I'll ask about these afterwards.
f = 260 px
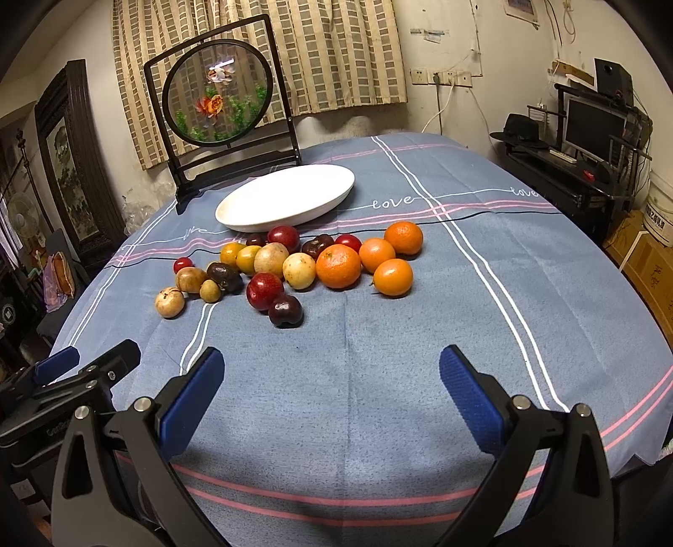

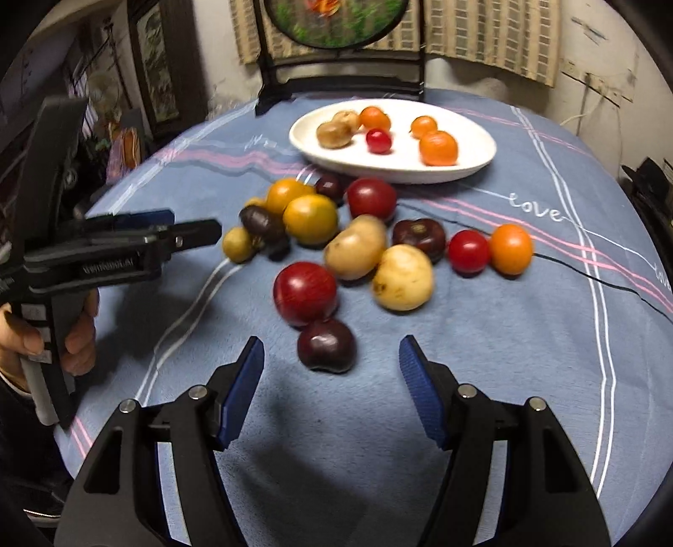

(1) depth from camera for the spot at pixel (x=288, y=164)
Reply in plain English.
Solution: It's roughly 29.0 centimeters from the lens.
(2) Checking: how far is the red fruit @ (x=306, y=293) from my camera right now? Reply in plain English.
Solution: I'd estimate 13.6 centimeters.
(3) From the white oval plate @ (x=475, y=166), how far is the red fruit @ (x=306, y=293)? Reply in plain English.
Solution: My estimate is 19.6 centimeters.
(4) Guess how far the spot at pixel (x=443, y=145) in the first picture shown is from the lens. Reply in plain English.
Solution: Approximately 58.0 centimeters.
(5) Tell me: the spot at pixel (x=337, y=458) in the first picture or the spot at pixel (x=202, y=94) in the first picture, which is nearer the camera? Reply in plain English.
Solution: The spot at pixel (x=337, y=458) in the first picture is closer to the camera.
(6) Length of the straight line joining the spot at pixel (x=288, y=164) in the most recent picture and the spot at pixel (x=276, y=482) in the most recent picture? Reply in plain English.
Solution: Just about 30.8 centimeters.
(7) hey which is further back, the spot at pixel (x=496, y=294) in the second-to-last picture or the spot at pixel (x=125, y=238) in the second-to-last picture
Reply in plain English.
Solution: The spot at pixel (x=125, y=238) in the second-to-last picture is the farther one.
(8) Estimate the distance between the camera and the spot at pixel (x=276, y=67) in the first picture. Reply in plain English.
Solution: The spot at pixel (x=276, y=67) in the first picture sits about 46.3 centimeters away.
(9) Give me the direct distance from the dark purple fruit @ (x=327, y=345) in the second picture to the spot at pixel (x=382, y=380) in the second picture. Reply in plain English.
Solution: Around 3.7 centimeters.
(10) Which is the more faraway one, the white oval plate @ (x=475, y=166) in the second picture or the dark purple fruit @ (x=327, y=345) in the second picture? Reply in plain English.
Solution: The farther one is the white oval plate.
